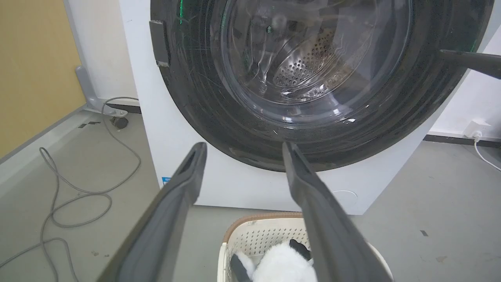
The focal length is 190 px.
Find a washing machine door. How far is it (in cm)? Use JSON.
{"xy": [313, 129], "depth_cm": 39.7}
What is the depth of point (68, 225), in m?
0.499
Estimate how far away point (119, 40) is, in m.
0.778
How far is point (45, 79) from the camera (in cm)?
65.7
